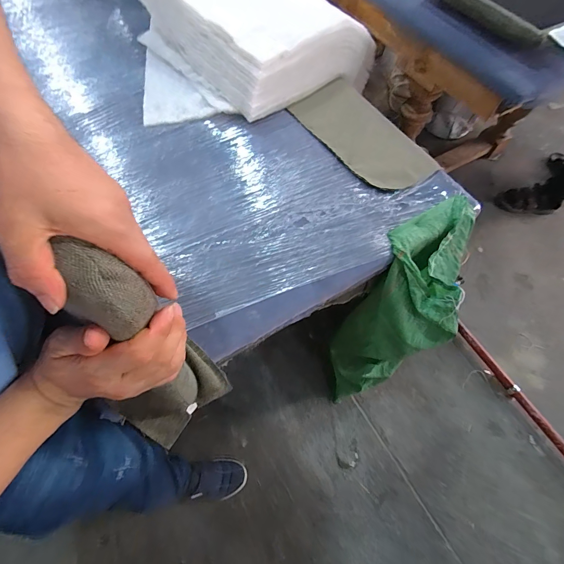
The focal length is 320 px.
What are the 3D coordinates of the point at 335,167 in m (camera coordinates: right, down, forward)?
(0.133, -0.282, 0.798)

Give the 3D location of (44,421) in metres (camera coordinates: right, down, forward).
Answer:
(-0.226, 0.133, 0.306)

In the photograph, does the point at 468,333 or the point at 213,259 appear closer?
the point at 213,259

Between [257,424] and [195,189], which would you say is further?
[257,424]

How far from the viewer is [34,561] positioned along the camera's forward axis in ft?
3.084

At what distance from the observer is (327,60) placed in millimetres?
902

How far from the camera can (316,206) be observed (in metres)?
0.738

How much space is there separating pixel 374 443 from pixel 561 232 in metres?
1.341

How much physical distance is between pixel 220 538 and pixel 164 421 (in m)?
0.688

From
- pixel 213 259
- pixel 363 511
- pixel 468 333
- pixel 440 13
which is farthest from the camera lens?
pixel 468 333

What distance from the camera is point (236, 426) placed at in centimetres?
109.5

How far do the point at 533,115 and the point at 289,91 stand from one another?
5.844 feet

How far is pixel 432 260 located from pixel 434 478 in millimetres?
770

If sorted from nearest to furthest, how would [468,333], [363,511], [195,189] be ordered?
1. [195,189]
2. [363,511]
3. [468,333]

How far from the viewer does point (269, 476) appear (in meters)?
1.032

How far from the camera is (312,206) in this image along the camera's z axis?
2.419ft

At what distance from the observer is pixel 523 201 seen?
1517 mm

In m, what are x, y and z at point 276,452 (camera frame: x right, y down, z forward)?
(-0.020, 0.561, 1.061)

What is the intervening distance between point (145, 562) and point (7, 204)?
3.815 ft

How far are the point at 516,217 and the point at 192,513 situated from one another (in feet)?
6.012

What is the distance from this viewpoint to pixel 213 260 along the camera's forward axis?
67.3cm

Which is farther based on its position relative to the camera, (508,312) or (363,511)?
(508,312)

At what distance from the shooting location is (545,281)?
140.9cm
